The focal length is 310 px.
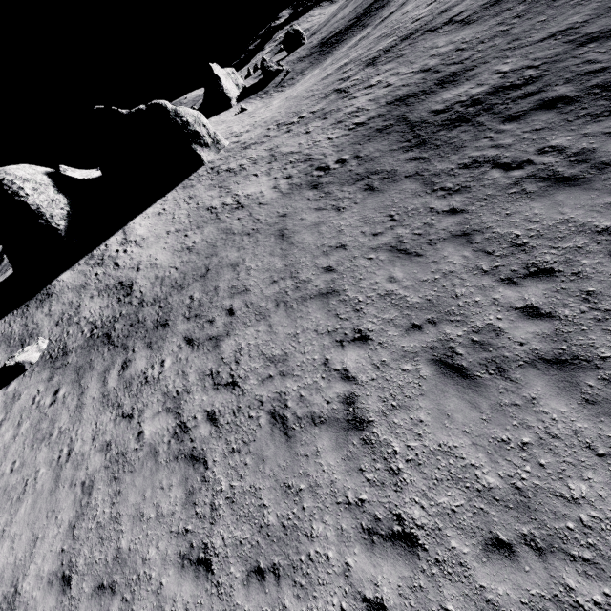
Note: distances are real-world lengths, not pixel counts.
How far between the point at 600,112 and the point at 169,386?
1519 centimetres

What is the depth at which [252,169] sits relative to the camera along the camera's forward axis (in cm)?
2097

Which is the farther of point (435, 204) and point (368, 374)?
point (435, 204)

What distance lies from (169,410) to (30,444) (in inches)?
269

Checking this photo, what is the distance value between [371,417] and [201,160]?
92.2ft

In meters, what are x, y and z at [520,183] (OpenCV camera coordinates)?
(5.86, -3.32, 8.32)

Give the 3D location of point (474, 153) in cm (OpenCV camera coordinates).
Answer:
(561, -507, 1018)

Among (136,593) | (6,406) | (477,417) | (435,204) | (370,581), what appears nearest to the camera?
(370,581)

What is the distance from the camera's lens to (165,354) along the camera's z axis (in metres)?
11.8

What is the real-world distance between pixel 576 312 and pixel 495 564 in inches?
175

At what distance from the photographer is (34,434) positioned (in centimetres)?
1192

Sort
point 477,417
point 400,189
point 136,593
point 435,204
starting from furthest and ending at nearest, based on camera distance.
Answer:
1. point 400,189
2. point 435,204
3. point 136,593
4. point 477,417

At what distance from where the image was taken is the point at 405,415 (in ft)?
20.0

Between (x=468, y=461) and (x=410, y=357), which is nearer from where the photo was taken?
(x=468, y=461)

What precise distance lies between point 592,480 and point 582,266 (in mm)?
4033

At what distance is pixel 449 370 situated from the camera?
621 centimetres

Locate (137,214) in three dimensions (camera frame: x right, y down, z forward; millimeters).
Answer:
(-13797, -7508, 25156)

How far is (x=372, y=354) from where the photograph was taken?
7371 millimetres

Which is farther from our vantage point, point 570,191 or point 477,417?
point 570,191

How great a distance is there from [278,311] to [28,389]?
43.3 feet

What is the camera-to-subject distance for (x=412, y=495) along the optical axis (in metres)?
5.18

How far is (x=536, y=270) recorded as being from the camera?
21.6 ft

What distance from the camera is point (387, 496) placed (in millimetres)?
5359
